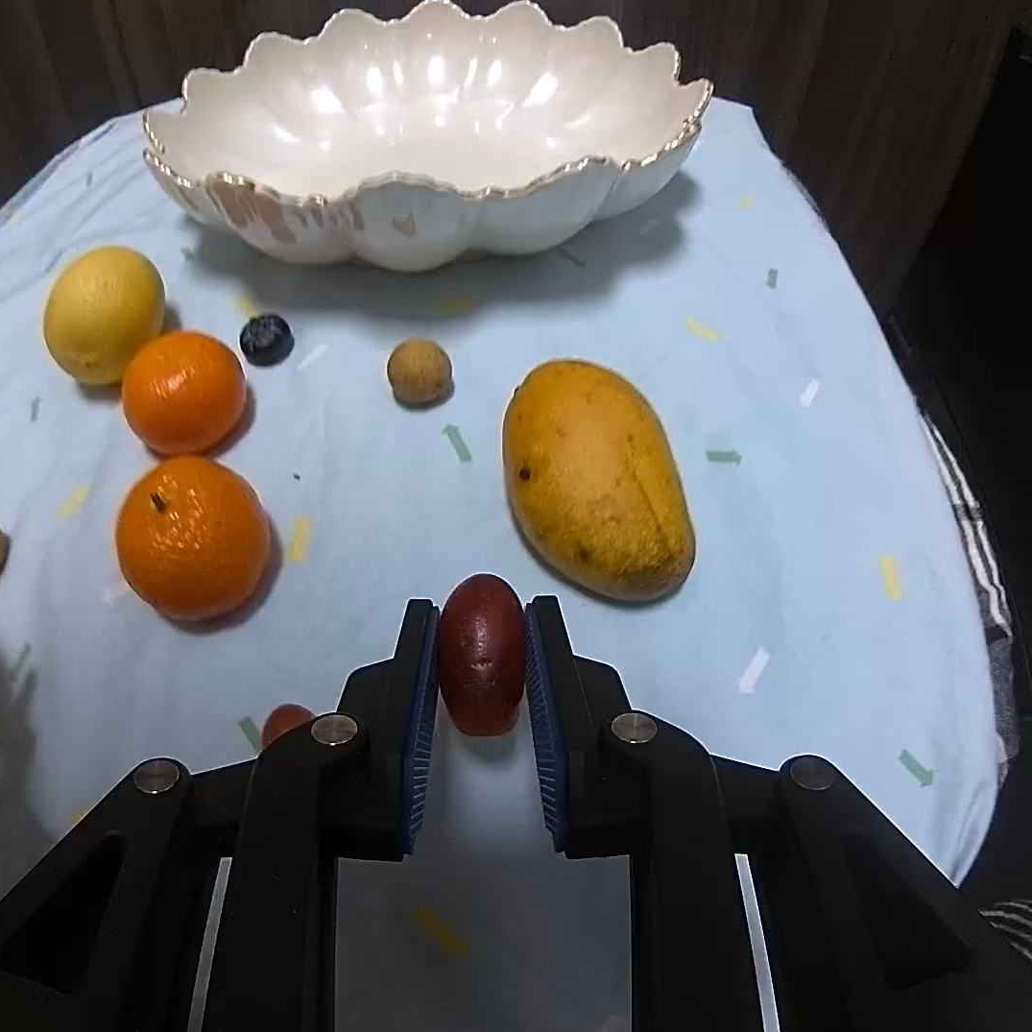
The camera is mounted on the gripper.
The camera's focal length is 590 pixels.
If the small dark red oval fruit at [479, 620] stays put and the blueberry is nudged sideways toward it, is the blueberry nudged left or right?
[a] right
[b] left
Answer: [a] right
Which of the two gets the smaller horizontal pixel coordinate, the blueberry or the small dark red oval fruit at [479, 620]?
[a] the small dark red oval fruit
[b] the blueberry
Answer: [b] the blueberry
